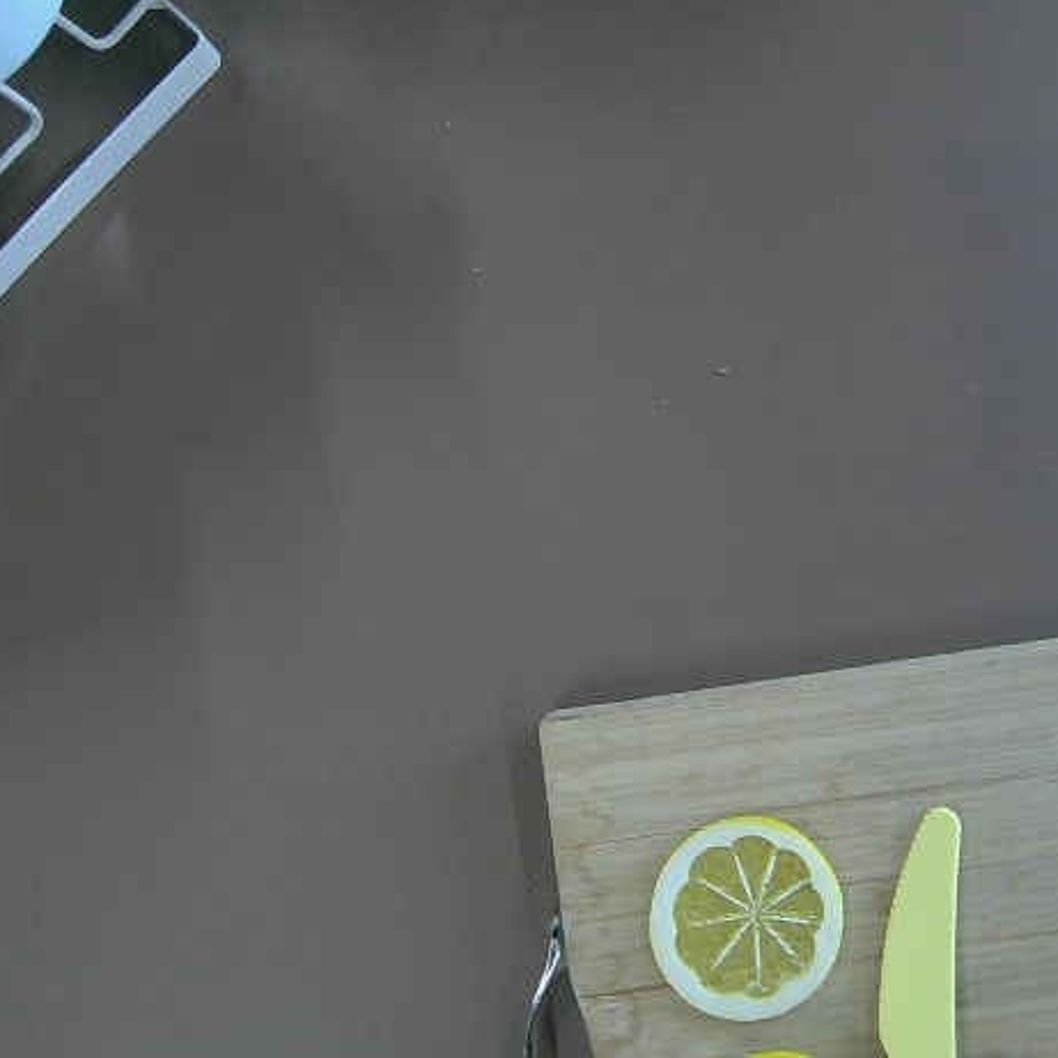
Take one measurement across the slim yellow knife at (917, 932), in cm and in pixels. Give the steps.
Physical span: about 2.0 cm
Endpoints: (885, 932), (952, 933)
Apparent span = sqrt((952 - 885)^2 + (933 - 932)^2) = 67 px
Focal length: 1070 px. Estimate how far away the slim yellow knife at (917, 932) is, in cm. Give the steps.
Distance from the camera = focal length * physical span / apparent span = 1070 * 2.0 / 67 = 31.9 cm
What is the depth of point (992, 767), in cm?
32.8
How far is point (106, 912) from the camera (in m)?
0.339
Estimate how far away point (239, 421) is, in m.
0.358
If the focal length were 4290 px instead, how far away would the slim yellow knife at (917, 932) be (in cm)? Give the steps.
Distance from the camera = focal length * physical span / apparent span = 4290 * 2.0 / 67 = 128.1 cm
